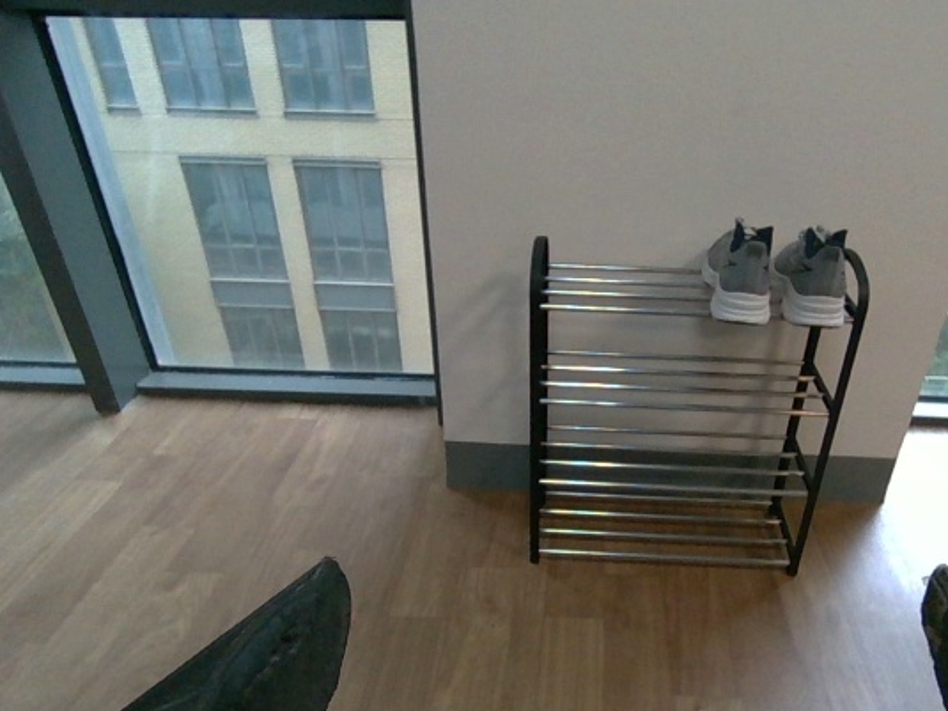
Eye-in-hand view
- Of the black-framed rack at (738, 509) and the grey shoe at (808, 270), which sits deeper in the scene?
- The black-framed rack.
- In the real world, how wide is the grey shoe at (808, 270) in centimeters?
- 9.3 cm.
